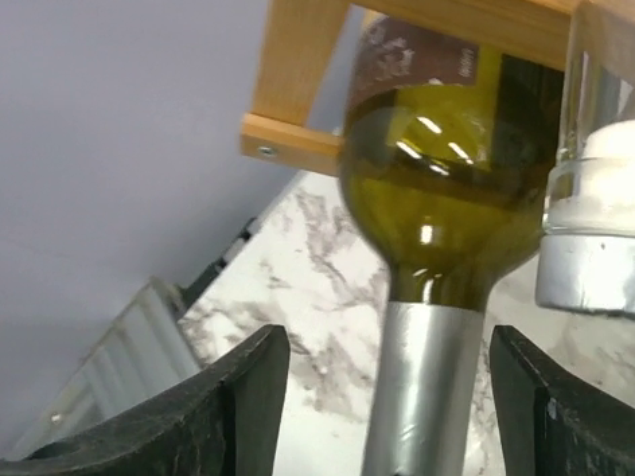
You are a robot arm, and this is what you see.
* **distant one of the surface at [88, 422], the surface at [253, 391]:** the surface at [88, 422]
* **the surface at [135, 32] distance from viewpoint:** 36 centimetres
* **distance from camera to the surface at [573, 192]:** 9 centimetres
